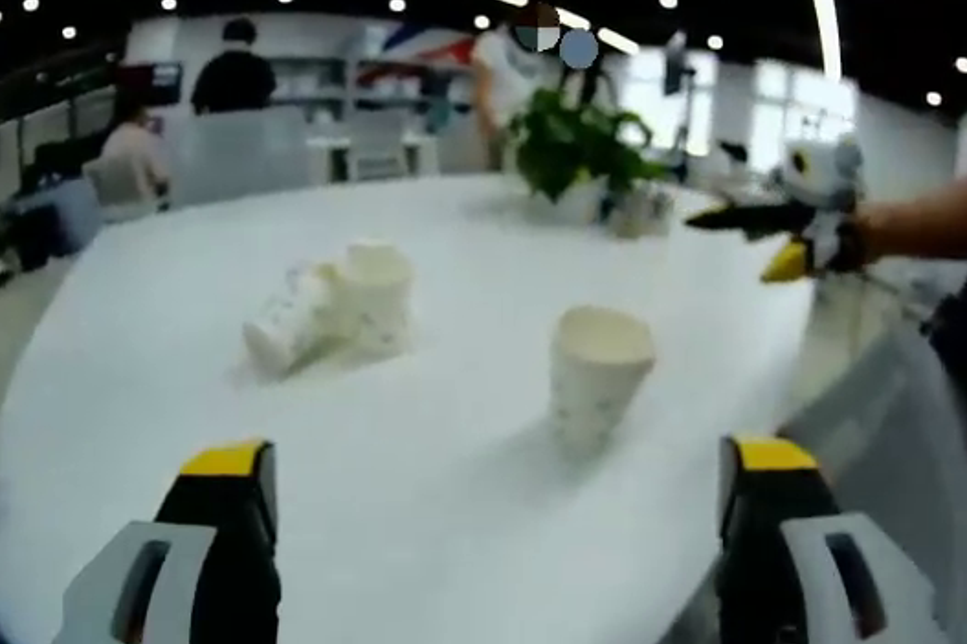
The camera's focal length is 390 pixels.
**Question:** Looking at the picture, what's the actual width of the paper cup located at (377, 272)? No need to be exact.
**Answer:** 6 cm

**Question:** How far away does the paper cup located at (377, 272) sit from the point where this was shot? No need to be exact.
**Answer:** 34 cm

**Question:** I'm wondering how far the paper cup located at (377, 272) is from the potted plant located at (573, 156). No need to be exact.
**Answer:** 57 cm

